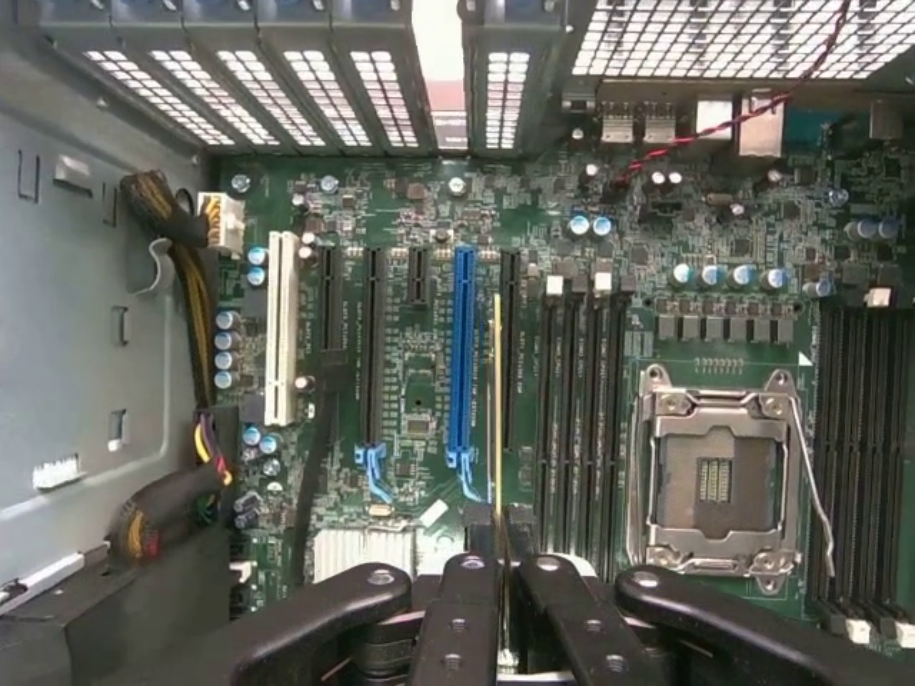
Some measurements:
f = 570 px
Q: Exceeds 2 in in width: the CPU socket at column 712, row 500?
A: yes
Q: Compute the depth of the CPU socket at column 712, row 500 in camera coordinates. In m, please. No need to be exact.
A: about 0.25 m
